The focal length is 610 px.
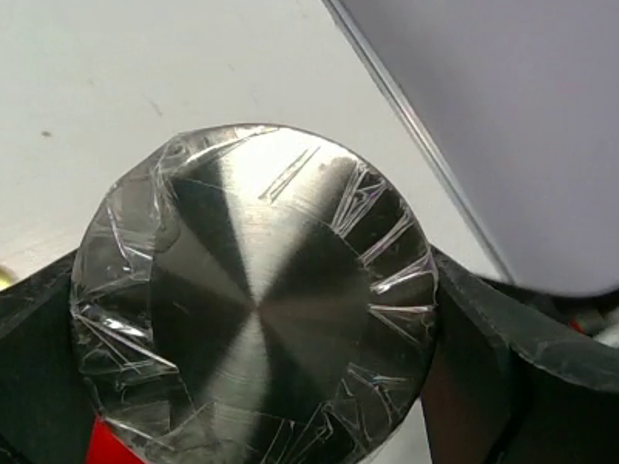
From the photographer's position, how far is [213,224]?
10.5 cm

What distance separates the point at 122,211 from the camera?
0.107m

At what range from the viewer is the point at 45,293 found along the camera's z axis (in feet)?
0.342

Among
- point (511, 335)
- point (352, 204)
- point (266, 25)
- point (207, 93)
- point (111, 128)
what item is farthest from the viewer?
point (266, 25)

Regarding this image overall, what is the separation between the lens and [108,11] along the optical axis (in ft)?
2.036

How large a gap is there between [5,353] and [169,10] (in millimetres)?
636

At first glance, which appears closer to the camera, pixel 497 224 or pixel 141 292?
pixel 141 292

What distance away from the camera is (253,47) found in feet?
2.260

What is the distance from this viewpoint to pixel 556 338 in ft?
0.293

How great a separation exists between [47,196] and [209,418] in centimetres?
48.6

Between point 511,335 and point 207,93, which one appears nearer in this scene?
point 511,335

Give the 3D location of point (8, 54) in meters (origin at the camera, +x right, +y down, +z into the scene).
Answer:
(-0.290, -0.170, 0.558)

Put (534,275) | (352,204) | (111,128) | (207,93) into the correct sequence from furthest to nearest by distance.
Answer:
1. (534,275)
2. (207,93)
3. (111,128)
4. (352,204)

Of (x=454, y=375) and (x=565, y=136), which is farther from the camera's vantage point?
(x=565, y=136)

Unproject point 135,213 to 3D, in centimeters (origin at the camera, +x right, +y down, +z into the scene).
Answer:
(-3.1, -0.3, 10.6)

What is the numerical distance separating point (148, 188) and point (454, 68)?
2.269ft

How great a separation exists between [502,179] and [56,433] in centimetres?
71.8

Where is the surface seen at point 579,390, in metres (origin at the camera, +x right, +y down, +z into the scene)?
(0.027, 0.016, 0.063)

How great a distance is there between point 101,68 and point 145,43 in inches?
2.35

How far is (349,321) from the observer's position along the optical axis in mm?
107

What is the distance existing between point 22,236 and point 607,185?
0.590 m

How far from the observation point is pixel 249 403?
0.105 metres

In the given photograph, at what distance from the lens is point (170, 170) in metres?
0.107
